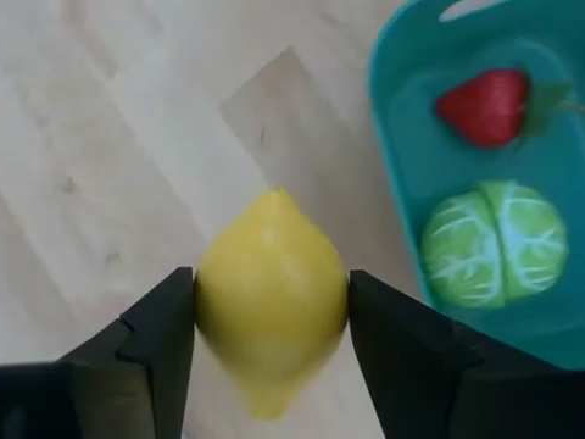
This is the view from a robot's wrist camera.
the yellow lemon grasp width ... 0.040 meters.
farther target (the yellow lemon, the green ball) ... The green ball.
